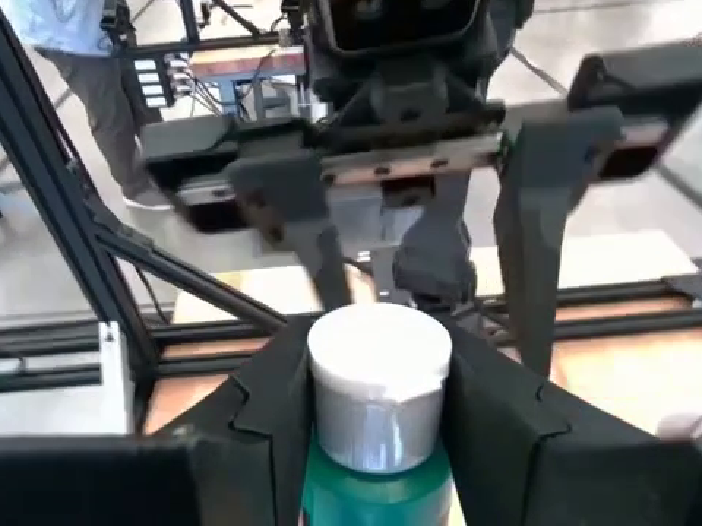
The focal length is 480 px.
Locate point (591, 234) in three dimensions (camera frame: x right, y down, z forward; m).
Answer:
(1.041, -0.124, 2.095)

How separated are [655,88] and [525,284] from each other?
70mm

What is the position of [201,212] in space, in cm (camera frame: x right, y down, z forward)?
(-5.9, -2.0, 18.4)

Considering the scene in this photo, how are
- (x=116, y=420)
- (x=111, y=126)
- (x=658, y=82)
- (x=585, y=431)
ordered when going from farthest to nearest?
(x=111, y=126) > (x=116, y=420) > (x=658, y=82) > (x=585, y=431)

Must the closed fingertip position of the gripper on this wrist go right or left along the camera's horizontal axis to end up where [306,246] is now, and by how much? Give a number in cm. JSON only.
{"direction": "left", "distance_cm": 2.0}

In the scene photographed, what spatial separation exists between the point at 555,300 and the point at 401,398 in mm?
81

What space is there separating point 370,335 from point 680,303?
26.95 inches

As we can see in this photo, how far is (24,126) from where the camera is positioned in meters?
0.370

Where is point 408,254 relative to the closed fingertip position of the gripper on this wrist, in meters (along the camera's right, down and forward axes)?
(0.055, -0.026, 0.400)

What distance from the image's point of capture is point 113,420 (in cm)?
50.9

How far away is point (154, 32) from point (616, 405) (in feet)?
6.130

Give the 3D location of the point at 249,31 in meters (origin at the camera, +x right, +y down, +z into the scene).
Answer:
(-0.364, -0.827, 1.666)

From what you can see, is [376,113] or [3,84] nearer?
[376,113]

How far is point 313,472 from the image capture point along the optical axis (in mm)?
87

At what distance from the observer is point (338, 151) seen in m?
0.168

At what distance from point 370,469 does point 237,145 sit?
114 millimetres

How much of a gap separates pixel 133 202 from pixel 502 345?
85.62 inches

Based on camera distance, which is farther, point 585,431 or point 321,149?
point 321,149

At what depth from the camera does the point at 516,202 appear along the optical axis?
0.150 m

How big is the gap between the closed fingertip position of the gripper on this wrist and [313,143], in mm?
83

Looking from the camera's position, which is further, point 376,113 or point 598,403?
point 598,403

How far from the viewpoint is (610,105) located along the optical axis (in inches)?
5.81

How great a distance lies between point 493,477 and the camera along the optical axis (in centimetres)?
7.3

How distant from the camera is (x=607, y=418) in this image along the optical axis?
0.065 metres

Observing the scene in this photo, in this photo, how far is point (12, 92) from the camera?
0.355 meters

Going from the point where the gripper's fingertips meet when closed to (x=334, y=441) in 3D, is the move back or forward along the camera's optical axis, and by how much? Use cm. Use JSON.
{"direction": "back", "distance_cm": 2.4}

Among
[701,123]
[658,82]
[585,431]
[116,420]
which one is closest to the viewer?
[585,431]
